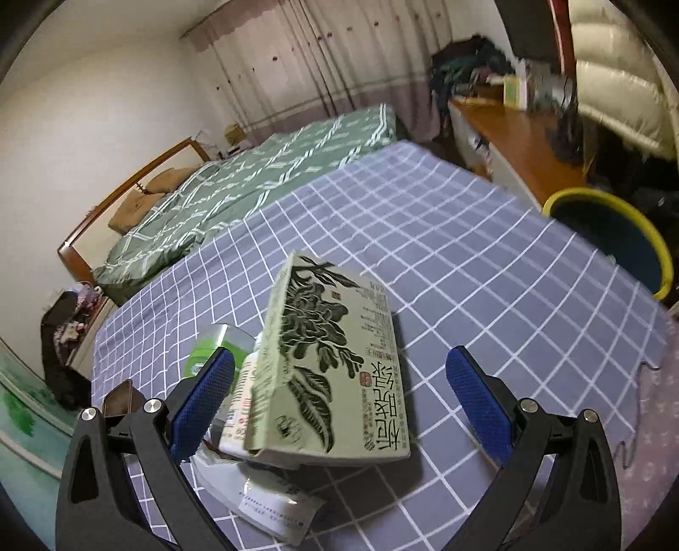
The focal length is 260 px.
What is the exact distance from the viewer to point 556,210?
0.905 ft

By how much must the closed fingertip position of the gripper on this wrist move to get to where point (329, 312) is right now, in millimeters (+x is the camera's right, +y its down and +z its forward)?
(-4, -17, 11)

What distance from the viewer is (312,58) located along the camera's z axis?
206.5 cm

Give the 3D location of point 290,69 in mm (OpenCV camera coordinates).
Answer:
(-534, -2358, 2183)

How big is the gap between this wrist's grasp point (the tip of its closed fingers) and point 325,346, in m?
0.008

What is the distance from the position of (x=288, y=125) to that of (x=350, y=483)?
3.270 m

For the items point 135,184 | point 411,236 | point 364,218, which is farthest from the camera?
point 135,184

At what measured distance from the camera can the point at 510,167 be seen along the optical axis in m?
0.631

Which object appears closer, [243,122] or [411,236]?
[411,236]

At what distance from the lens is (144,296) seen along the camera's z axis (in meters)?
0.330

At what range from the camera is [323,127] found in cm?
166.5

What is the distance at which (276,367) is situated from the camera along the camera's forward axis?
0.107 m

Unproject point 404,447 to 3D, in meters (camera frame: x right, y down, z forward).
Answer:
(0.032, 0.081, 0.105)

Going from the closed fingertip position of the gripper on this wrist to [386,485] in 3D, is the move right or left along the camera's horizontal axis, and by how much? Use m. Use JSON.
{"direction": "right", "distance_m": 0.027}

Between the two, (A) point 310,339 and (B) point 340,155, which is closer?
(A) point 310,339

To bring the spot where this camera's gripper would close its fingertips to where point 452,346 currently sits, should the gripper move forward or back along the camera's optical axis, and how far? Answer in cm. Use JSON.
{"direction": "forward", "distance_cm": 2.5}

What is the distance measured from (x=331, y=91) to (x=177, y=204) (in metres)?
2.000

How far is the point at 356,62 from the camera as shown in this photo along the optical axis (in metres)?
2.028

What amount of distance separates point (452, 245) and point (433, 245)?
0.018 meters

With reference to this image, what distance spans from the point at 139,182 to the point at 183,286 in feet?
7.753

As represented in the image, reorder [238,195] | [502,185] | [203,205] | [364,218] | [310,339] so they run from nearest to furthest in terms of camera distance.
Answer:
1. [310,339]
2. [364,218]
3. [502,185]
4. [238,195]
5. [203,205]

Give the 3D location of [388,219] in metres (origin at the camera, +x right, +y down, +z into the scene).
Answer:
(0.055, -0.066, 0.276)

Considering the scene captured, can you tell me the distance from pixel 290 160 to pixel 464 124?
3.510 feet

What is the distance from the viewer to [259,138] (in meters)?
2.826

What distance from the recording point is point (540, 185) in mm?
501

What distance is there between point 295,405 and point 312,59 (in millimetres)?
3152

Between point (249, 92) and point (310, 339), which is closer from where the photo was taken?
point (310, 339)
